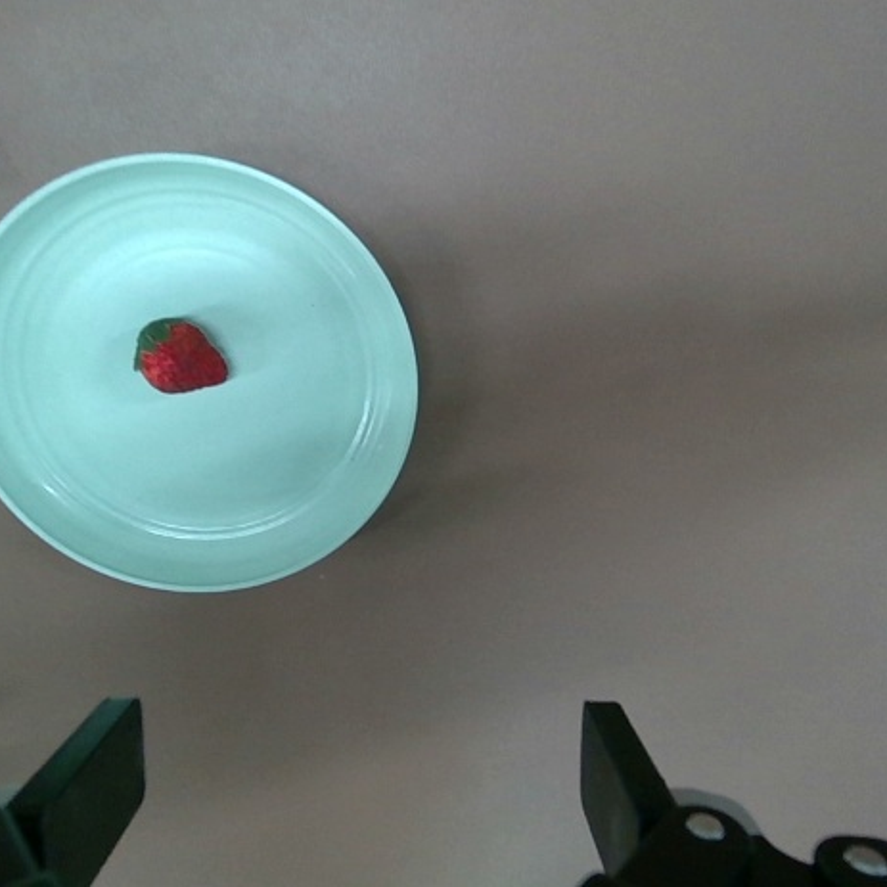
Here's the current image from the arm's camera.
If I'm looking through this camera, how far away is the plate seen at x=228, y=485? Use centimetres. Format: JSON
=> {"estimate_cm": 36.0}
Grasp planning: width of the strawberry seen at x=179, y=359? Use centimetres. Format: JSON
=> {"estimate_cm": 3.5}
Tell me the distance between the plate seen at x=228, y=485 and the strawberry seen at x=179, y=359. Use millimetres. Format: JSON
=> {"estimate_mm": 74}
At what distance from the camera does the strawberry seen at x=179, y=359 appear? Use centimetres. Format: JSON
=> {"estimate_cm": 31.2}
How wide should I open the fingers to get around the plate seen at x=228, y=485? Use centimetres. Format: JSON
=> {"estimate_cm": 19.7}
